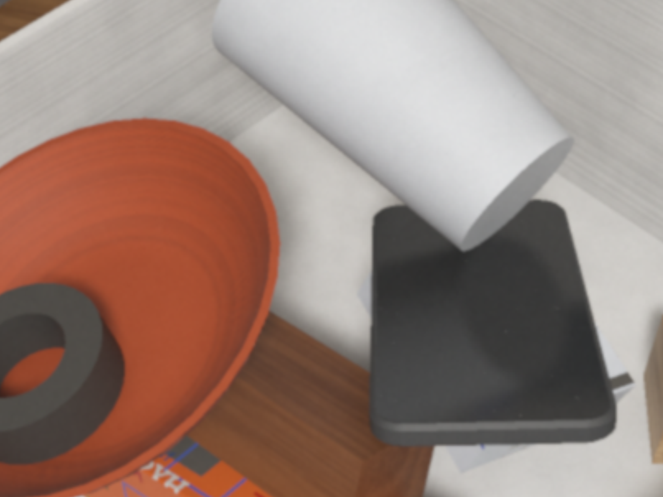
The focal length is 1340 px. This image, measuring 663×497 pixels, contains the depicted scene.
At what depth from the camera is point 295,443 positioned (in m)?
0.403

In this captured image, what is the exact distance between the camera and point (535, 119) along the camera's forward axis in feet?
1.449

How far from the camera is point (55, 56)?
19.75 inches

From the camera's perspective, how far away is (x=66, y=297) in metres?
0.418

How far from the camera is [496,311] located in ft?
1.421
